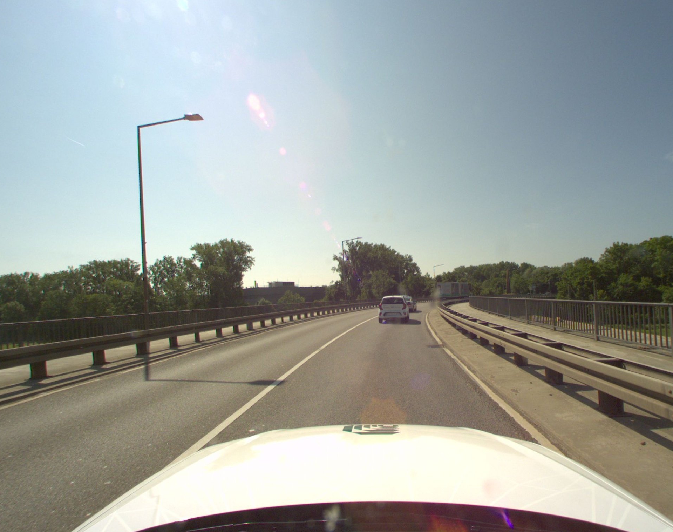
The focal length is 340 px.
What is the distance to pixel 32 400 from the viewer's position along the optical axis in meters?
5.49

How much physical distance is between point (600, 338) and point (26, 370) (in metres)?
13.5

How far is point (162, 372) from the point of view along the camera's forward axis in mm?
7451

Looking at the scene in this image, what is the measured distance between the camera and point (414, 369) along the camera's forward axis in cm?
672

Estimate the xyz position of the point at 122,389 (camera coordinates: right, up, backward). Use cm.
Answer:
(-361, -209, -597)

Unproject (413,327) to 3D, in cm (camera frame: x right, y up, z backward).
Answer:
(368, -287, -1556)

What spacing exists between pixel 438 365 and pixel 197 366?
5360 mm

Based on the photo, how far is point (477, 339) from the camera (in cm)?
973

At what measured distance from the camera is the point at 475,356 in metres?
7.37

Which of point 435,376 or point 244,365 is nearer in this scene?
point 435,376

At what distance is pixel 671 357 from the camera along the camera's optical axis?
5.57 metres

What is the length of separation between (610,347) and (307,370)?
6728 millimetres

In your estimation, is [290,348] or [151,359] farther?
[290,348]

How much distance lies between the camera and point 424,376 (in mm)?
6074

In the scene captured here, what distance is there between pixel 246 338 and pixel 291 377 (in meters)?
6.84

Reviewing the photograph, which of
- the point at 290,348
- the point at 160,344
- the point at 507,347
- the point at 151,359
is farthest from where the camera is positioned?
the point at 160,344

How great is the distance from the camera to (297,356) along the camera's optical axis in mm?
8641

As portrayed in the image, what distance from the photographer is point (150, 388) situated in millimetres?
6047

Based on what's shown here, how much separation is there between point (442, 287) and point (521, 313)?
44.5m

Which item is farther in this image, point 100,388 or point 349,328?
point 349,328

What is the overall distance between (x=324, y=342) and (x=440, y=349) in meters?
3.93

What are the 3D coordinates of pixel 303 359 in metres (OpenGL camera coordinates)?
(-0.76, -2.24, -8.10)

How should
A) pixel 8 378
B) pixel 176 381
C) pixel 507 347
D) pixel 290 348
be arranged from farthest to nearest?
pixel 290 348 > pixel 8 378 > pixel 176 381 > pixel 507 347
